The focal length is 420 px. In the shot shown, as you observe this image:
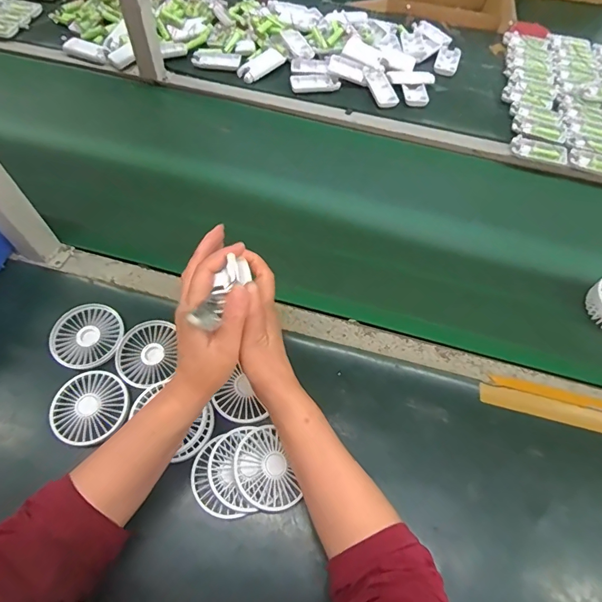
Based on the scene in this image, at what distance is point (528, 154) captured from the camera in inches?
29.54

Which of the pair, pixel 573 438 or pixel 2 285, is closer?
pixel 573 438

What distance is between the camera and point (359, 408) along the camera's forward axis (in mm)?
520

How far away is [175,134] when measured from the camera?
0.752 meters

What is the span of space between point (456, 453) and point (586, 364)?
0.231 meters

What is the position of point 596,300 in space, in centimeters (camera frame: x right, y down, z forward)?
(41.7, -0.1, 58.6)

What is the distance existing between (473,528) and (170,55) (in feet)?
3.126

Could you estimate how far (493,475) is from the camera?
18.84 inches

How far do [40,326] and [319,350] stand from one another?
378 mm

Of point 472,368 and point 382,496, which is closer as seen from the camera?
point 382,496

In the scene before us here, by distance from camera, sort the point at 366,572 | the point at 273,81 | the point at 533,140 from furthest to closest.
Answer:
the point at 273,81 > the point at 533,140 > the point at 366,572

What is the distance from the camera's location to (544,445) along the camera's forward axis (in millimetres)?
495

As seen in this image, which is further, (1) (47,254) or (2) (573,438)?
(1) (47,254)

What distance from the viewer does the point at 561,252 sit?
0.667 m

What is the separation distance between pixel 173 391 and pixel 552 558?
43.2cm

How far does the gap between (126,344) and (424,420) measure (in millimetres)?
392

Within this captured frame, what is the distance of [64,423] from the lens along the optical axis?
19.42 inches

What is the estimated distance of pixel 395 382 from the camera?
53.1 centimetres

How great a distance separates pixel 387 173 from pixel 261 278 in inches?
15.54

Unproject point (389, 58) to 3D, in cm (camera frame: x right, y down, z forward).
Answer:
(18.4, -50.3, 86.2)

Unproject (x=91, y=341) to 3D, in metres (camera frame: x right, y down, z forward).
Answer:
(-0.277, 0.053, 0.551)

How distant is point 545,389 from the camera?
1.727 ft

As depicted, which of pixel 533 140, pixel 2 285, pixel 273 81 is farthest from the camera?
pixel 273 81
